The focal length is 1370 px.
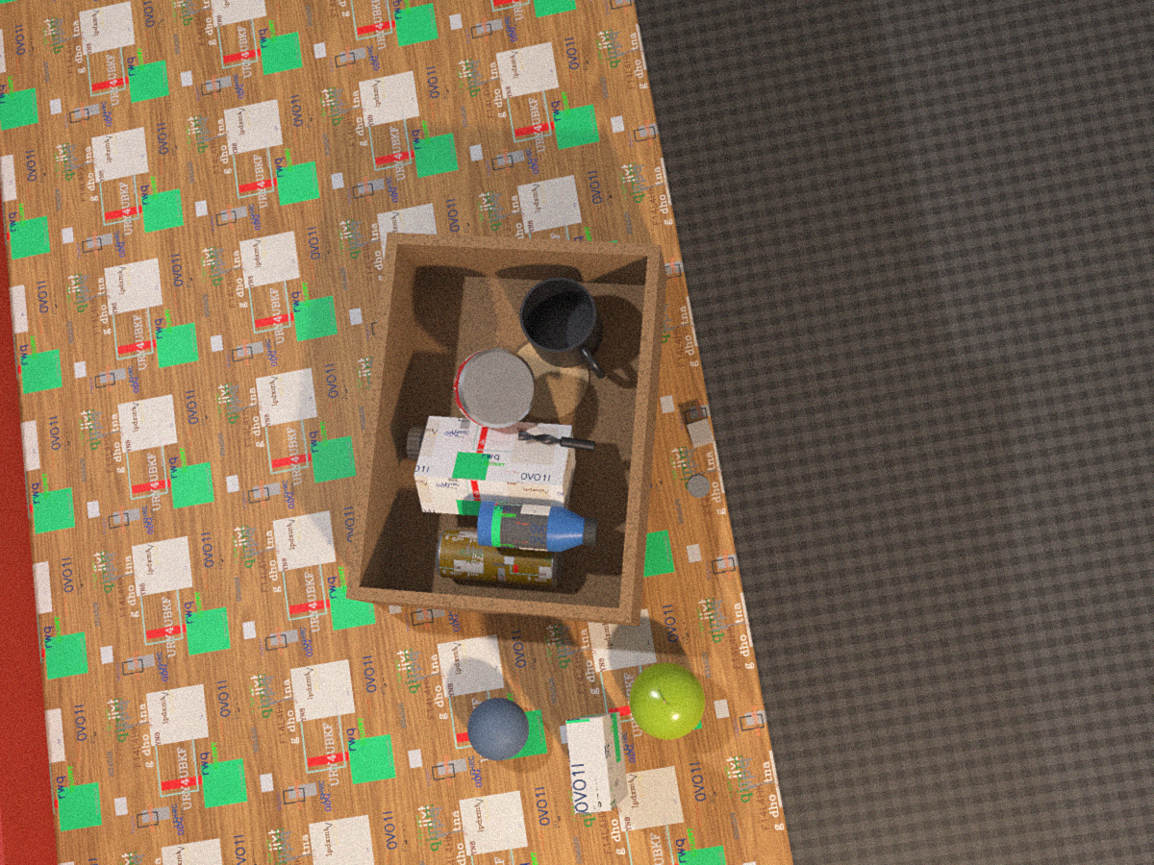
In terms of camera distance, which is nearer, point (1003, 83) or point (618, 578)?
point (618, 578)

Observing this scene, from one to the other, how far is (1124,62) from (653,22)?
2.494ft

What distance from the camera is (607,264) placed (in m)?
1.51

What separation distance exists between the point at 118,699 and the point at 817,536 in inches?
41.77

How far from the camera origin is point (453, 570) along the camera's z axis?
1502mm

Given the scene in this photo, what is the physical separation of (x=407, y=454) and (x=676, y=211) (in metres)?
0.87

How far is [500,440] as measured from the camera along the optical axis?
1476 millimetres

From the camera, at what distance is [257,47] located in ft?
5.56

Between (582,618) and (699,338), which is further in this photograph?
(699,338)

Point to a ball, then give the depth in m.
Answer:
(497, 729), 1.448 m

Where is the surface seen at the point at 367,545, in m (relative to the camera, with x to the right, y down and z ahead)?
(-0.222, 0.120, 1.461)

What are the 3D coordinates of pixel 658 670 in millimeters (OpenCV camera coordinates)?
(85, 250, 1444)

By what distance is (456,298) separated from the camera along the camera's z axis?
160.3cm

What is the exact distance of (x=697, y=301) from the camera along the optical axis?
2210 millimetres

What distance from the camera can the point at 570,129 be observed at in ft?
5.33

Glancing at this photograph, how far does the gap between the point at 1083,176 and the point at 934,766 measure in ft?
3.11

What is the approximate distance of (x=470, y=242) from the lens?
4.886 ft
